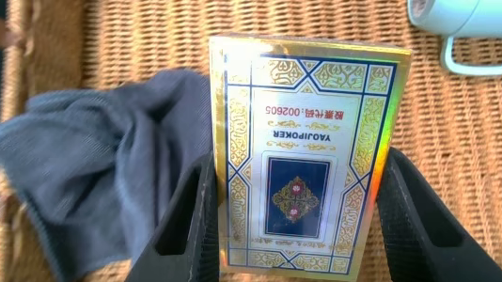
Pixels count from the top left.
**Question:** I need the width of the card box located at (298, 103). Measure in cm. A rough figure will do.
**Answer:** About 6 cm.

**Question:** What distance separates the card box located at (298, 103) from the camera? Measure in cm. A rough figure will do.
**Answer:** About 9 cm.

